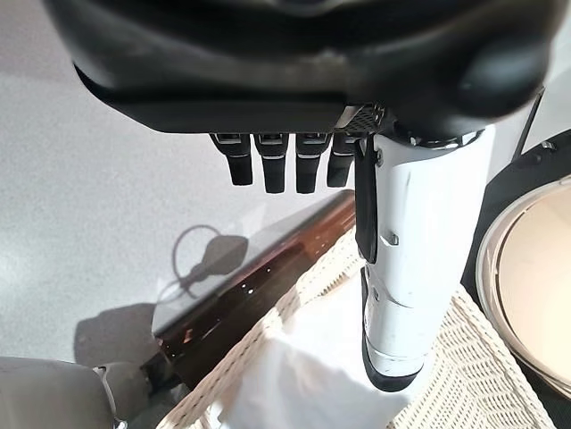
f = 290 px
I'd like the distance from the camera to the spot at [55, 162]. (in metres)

It's about 0.55 metres away.

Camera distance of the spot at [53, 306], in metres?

0.49 metres, roughly.

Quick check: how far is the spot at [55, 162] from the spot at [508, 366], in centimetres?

76 centimetres

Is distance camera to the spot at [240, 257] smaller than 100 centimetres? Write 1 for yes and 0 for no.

1

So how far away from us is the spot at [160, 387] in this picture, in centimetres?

Close to 47 centimetres.

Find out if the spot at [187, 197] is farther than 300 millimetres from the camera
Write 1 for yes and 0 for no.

1

